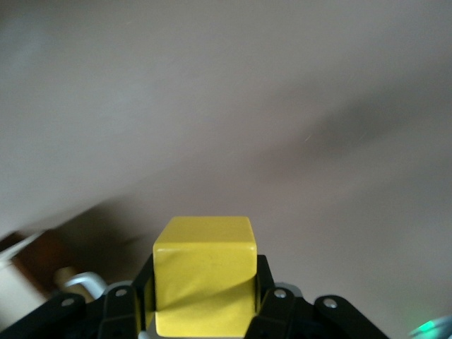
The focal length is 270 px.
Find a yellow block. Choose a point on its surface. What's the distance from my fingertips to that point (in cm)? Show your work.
Where the fingertips would meet: pixel (209, 270), depth ≈ 16.4 cm
Yellow block: pixel (205, 254), depth ≈ 13.4 cm
Forward = object depth - fingertip depth = 13.4 - 16.4 = -3.0 cm
Right of the fingertips ≈ 0.0 cm
Down from the fingertips ≈ -1.8 cm
Straight-line distance = √(forward² + right² + down²) = √((-3.0)² + 0.0² + (-1.8)²) = 3.5 cm
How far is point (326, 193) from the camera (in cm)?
48.1
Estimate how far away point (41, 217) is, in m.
0.525
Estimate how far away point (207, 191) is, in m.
0.491
